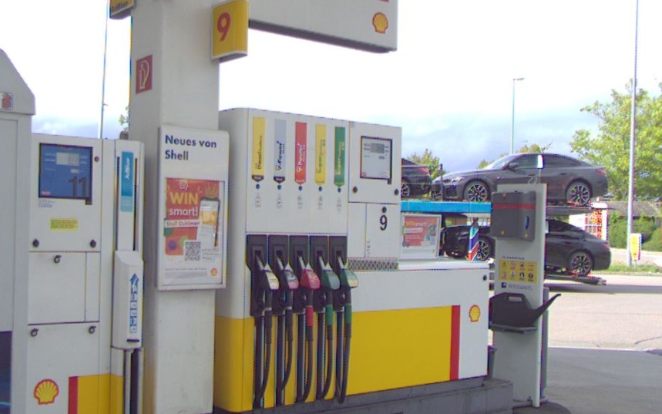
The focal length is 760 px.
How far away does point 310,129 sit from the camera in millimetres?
4803

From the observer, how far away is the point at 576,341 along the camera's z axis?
11566 mm

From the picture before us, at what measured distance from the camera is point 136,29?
4.23m

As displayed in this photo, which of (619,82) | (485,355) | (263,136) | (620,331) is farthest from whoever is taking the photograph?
(619,82)

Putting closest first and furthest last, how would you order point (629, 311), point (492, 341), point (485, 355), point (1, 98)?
point (1, 98), point (485, 355), point (492, 341), point (629, 311)

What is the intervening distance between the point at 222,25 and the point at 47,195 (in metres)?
1.38

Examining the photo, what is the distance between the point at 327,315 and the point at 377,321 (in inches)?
18.0

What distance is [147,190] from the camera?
13.8ft

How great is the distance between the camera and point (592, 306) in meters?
16.9

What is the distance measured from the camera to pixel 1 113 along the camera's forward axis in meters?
3.33

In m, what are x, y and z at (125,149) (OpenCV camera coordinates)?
(-1.09, -0.30, 3.93)

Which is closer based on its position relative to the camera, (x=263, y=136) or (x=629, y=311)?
(x=263, y=136)

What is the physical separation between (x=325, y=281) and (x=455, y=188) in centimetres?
1738

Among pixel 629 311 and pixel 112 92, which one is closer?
pixel 112 92

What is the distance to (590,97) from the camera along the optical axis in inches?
3075

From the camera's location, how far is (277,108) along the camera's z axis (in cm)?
458

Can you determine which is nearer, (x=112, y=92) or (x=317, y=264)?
(x=112, y=92)

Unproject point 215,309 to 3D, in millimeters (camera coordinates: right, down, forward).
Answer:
(-699, 591, 4509)

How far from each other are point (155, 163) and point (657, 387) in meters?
6.19

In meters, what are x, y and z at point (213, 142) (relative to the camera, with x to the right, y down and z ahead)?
(-0.68, -0.36, 4.31)

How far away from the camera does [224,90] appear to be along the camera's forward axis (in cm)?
439

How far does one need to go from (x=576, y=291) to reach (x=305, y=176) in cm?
1758

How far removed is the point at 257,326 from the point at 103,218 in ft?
3.78
